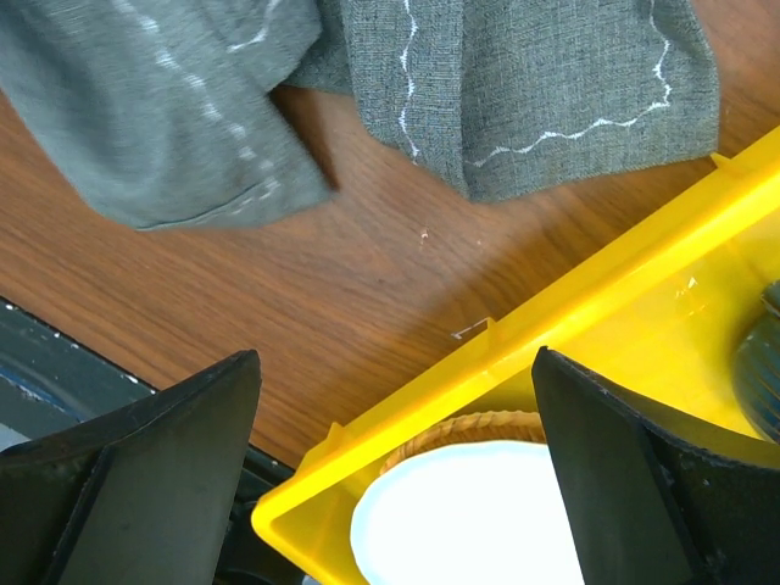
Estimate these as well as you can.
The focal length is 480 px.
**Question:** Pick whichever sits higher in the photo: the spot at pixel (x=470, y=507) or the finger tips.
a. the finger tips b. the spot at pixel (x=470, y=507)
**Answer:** a.

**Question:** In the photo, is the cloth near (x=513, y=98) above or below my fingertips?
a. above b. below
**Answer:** a.

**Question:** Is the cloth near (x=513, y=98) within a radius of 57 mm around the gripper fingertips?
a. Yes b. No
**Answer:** b.

